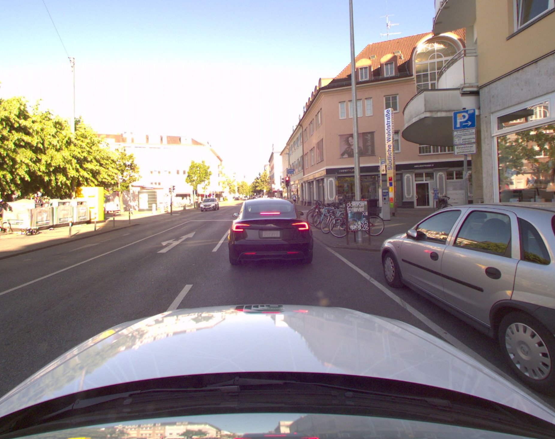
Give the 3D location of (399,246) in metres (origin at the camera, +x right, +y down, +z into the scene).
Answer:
(1.81, 0.39, 4.63)

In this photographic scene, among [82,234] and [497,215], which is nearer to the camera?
[497,215]

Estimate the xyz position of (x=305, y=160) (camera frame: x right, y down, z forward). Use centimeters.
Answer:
(352, -779, 3889)

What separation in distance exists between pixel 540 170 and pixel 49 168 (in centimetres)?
2069

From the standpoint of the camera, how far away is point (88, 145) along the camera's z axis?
63.3ft

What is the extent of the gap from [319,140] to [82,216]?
21.8m

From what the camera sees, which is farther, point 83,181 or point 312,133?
point 312,133

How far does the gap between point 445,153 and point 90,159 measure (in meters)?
27.4

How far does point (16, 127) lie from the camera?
1302cm

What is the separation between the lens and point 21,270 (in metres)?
6.51

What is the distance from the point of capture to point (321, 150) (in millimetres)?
28759

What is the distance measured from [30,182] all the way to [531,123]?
21.6 metres

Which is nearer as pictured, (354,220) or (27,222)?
(354,220)

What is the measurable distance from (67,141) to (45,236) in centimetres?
760

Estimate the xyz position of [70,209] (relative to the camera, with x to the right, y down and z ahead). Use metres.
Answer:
(-12.14, -0.58, 16.18)

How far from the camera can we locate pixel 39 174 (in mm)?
13963

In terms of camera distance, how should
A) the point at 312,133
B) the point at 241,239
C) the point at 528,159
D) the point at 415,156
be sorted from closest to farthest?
the point at 241,239
the point at 528,159
the point at 415,156
the point at 312,133

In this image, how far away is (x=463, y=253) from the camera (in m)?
3.25

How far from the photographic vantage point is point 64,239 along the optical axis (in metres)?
11.7

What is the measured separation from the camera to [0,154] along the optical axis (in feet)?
41.0

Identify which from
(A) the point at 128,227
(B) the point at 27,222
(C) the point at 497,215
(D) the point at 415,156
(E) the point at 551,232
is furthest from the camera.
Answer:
(D) the point at 415,156

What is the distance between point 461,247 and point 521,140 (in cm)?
762

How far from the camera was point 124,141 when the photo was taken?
73595 millimetres
